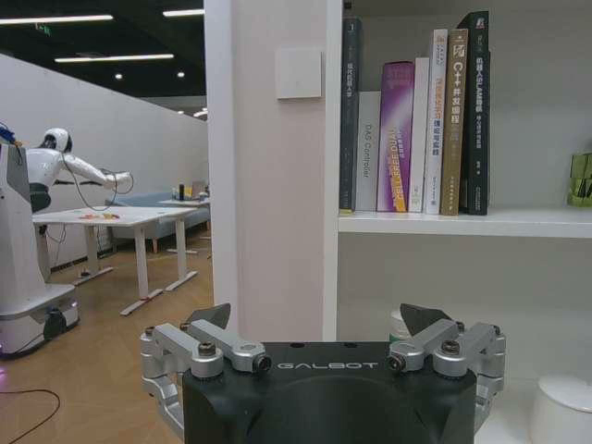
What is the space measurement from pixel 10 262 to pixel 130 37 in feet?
17.110

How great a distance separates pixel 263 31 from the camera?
0.672 metres

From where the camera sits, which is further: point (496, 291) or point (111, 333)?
point (111, 333)

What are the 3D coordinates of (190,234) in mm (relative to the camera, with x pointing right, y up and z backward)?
(-1749, -131, -5923)

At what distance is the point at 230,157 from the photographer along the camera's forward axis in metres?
0.708

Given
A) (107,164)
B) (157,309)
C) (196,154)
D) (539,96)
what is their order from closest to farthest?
(539,96)
(157,309)
(107,164)
(196,154)

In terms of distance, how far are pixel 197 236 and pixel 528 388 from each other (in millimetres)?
5522

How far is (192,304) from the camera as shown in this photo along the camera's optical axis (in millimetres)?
3009

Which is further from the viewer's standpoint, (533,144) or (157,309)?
(157,309)

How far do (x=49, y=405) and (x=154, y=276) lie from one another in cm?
211.8

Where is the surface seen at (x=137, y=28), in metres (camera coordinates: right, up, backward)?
(-2.661, 3.301, -5.997)

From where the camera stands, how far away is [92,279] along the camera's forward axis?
3.643 metres

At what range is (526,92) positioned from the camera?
24.30 inches

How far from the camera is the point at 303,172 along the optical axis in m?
0.701

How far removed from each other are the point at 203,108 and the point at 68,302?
167.67 inches

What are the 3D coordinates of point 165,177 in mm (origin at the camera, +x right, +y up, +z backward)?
(-2108, 787, -5781)

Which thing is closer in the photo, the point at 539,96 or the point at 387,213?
the point at 387,213

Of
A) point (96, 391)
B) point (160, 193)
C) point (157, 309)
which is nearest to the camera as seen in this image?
point (96, 391)

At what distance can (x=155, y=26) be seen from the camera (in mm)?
5782

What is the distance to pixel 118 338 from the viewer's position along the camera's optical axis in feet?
7.978

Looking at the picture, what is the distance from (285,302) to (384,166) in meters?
0.375

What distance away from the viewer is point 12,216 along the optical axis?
2.114 metres

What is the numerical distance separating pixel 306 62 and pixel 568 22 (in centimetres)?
43.5
